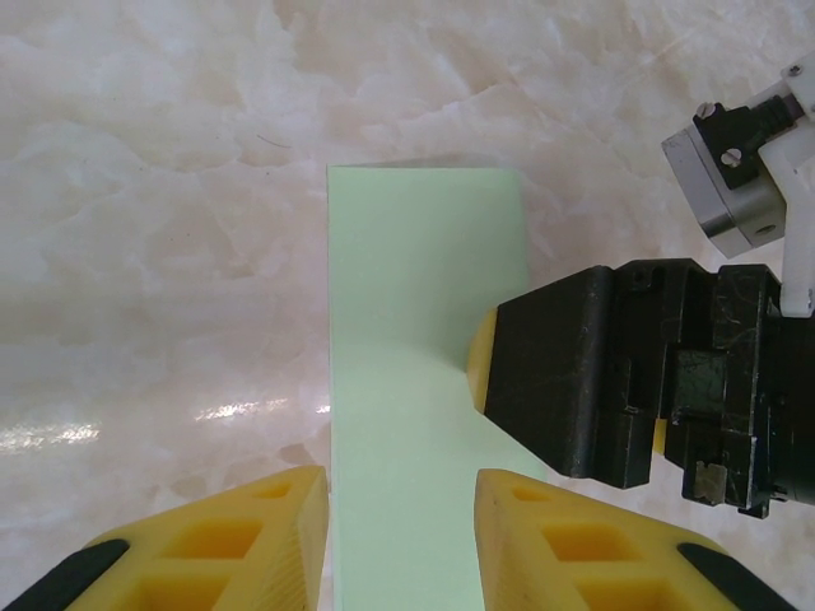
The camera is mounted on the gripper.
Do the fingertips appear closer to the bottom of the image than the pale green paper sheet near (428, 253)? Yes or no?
Yes.

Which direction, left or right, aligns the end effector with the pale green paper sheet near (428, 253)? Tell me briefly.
My answer: right.

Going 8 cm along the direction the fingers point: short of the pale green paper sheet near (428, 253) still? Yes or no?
yes

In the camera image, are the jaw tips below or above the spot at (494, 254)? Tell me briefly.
In the camera image, the jaw tips are below the spot at (494, 254).

